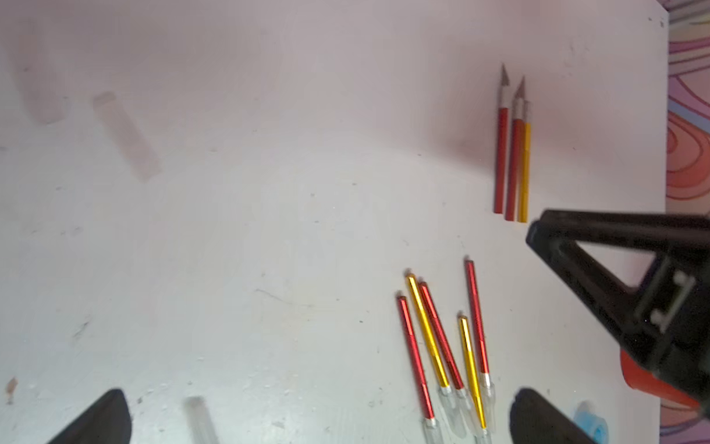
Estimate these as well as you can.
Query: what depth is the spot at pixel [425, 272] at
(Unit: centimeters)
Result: 32.7 cm.
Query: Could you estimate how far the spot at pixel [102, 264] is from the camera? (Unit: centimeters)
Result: 18.5 cm.
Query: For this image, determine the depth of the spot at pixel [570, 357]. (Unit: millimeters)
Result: 471 mm.
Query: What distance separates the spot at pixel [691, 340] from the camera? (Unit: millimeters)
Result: 198 mm.
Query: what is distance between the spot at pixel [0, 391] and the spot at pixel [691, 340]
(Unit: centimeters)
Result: 31.1 cm.
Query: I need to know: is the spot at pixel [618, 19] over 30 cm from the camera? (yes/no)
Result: Yes.
